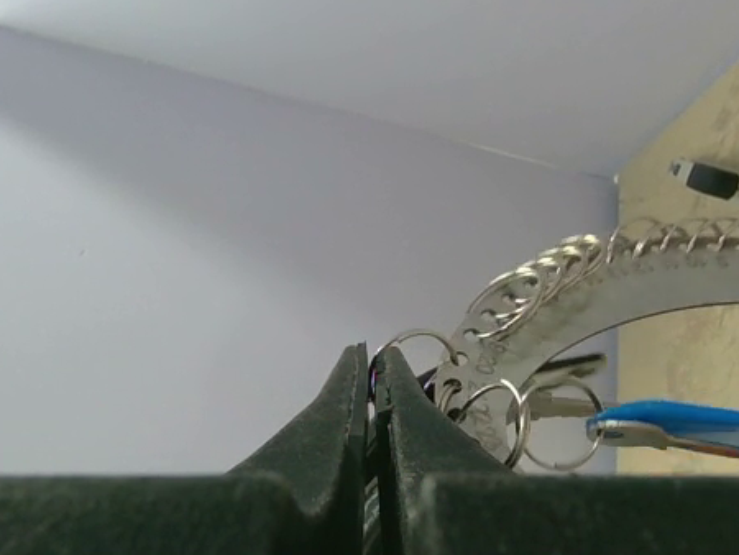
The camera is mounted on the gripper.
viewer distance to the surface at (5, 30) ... 86cm
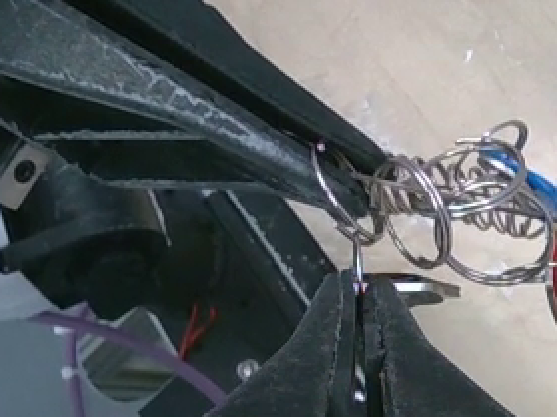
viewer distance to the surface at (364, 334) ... 12cm
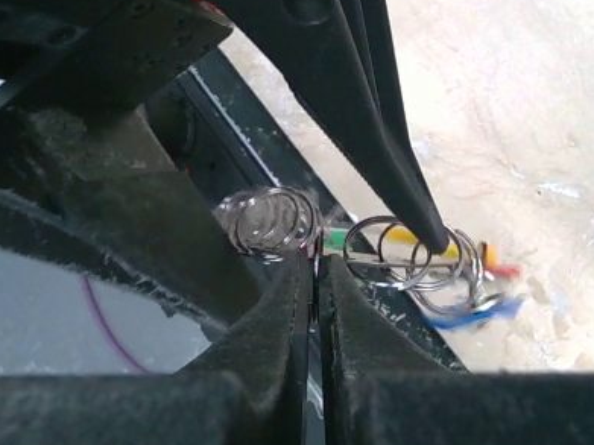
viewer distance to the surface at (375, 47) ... 15cm
